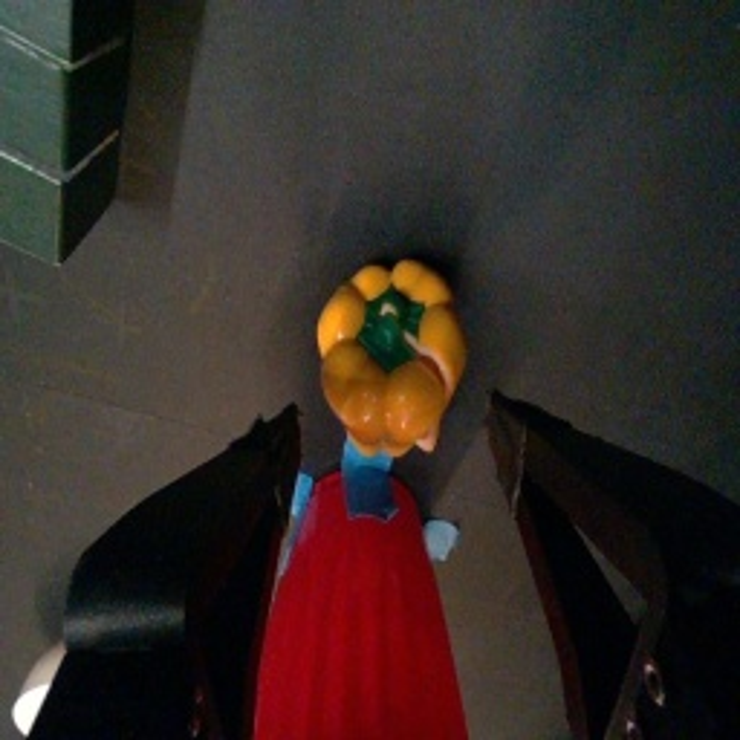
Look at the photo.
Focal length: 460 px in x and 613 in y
- Is the squash seen at [394, 359] nearer the camera than point [637, 495], or is it the reverse? Reply in plain English.
- In the depth comparison of the squash seen at [394, 359] and point [637, 495], the closer one is point [637, 495].
- Am I right that point [351, 186] is closer to the camera than point [186, 547], or not? Reply YES or NO.
- NO
- Identify the one closer to the camera: point [356, 608] or point [646, 521]. Reply in plain English.
- Looking at point [356, 608] and point [646, 521], what sits nearer the lens is point [646, 521].
- How far does point [174, 134] lie from the point of view of this shot, in centimeters? Reply in plain English.
- Point [174, 134] appears at a camera distance of 15.2 centimeters.
- Give me the range from the camera to point [319, 672]. Give it in centimeters. Reply in plain English.
- The estimated depth of point [319, 672] from the camera is 15.7 centimeters.
- How far from the squash seen at [394, 359] is point [356, 608], in centimeters? Reply in plain English.
- Going straight from point [356, 608] to the squash seen at [394, 359] covers 7.3 centimeters.
